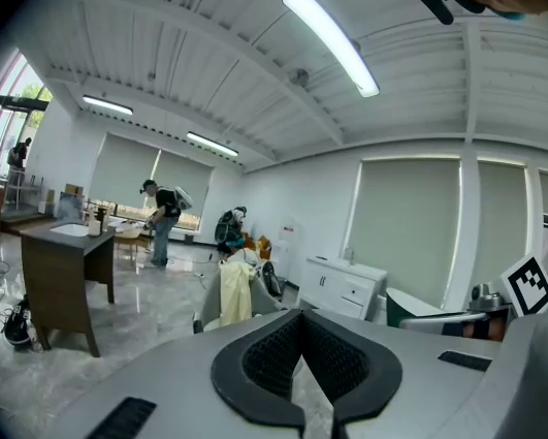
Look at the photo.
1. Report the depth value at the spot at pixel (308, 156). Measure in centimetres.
approx. 325 centimetres
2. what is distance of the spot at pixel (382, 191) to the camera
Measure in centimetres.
approx. 201 centimetres
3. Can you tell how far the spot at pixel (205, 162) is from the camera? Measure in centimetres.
approx. 450 centimetres
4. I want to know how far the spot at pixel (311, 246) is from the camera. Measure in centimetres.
approx. 267 centimetres
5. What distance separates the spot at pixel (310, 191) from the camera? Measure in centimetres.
approx. 298 centimetres
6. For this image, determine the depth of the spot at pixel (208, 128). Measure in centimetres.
approx. 283 centimetres
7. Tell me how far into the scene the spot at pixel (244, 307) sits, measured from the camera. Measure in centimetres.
approx. 78 centimetres
